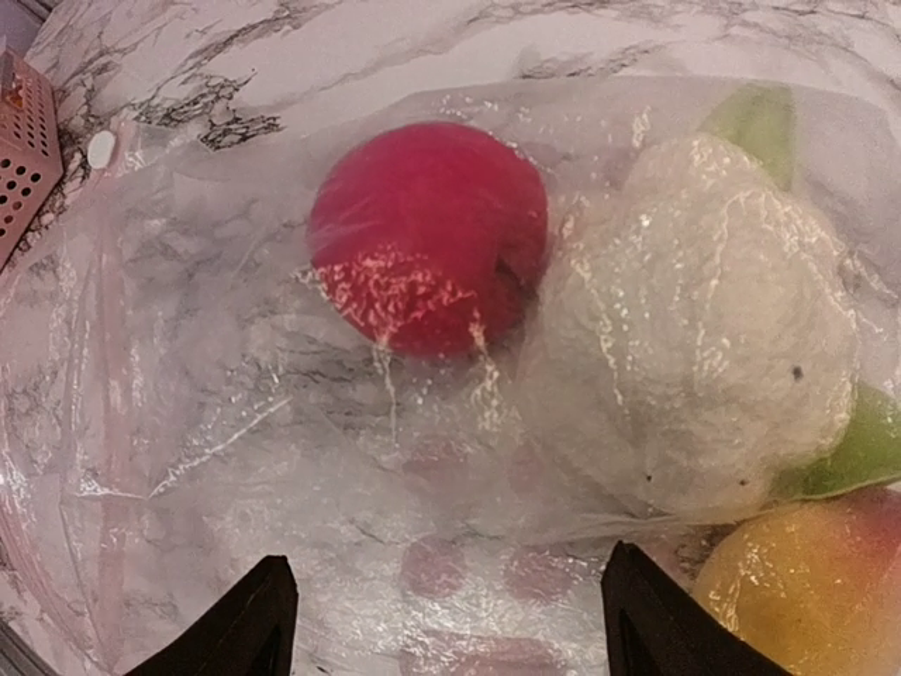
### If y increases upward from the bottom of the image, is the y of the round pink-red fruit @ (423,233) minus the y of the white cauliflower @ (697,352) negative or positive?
Positive

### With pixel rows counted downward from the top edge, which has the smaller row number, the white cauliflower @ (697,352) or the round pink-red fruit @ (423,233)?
The round pink-red fruit

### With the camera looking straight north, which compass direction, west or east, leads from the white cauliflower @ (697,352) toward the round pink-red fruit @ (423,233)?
West

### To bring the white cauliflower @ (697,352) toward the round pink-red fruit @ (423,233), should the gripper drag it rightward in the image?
No

